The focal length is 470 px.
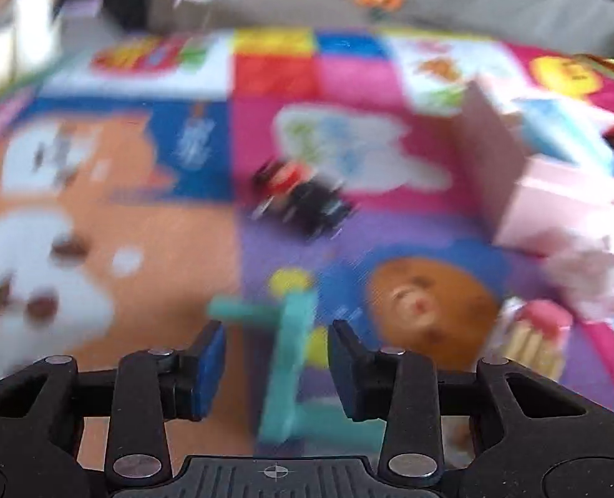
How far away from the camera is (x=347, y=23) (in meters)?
1.24

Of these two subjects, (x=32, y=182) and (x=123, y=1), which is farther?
(x=123, y=1)

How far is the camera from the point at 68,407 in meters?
0.07

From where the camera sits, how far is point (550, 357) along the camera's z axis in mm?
188

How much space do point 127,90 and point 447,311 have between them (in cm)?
34.4

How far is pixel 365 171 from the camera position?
0.35m

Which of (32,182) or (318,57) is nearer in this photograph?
(32,182)

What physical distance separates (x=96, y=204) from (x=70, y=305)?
0.09m

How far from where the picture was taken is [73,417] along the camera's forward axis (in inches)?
3.02

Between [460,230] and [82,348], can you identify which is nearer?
[82,348]

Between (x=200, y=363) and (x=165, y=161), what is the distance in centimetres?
24.4

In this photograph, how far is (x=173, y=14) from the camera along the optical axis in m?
1.66

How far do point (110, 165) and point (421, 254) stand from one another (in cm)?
21.5

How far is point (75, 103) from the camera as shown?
1.207ft

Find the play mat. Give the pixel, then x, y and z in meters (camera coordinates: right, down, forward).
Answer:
(35, 244), at (-0.147, -0.001, 0.223)

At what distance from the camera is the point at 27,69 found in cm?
59.0

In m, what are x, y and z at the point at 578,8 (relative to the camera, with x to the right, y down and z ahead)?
(0.753, -0.632, 0.985)

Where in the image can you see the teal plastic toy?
(292,361)

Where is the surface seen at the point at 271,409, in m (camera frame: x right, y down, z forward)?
(-0.012, 0.060, 0.165)
